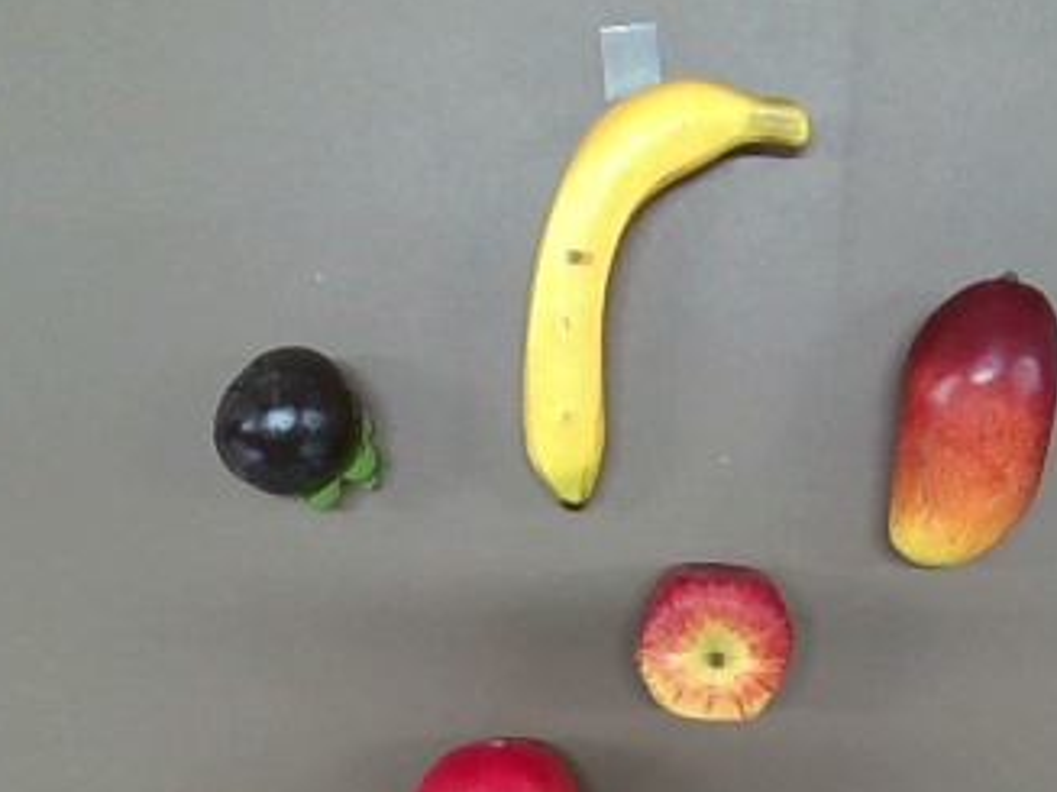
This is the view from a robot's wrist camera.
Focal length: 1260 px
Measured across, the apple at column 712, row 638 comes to 63 mm.
